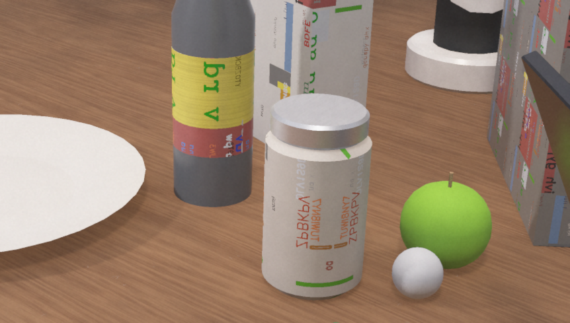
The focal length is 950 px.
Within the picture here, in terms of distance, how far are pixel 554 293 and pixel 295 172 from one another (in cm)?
19.2

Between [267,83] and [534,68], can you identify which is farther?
[267,83]

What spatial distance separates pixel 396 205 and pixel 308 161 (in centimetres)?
18.8

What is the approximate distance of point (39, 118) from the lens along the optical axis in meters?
0.81

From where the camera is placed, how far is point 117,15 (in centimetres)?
119.0

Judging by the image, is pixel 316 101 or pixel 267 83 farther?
pixel 267 83

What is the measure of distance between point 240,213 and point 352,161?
0.17 meters

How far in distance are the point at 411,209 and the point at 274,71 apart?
0.715 feet

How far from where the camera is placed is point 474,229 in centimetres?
60.5

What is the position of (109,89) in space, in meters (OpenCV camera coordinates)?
(-0.172, -0.070, 0.937)

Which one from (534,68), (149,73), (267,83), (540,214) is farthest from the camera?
(149,73)

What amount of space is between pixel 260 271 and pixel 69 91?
389 mm

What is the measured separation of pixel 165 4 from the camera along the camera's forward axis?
125.0 centimetres

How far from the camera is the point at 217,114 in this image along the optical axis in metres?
0.68

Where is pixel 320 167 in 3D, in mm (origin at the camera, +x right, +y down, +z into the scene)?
(21, 3, 550)

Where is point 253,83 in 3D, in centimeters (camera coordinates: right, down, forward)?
(-2.3, -5.7, 69.3)

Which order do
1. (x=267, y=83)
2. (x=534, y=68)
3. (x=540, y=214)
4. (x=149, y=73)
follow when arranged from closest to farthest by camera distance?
1. (x=534, y=68)
2. (x=540, y=214)
3. (x=267, y=83)
4. (x=149, y=73)

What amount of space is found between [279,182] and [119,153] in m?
0.23

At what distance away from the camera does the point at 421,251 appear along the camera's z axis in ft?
1.93

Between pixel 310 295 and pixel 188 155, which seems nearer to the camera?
pixel 310 295

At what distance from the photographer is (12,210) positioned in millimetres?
681

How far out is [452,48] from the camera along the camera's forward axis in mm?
974

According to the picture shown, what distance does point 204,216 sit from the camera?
0.69m
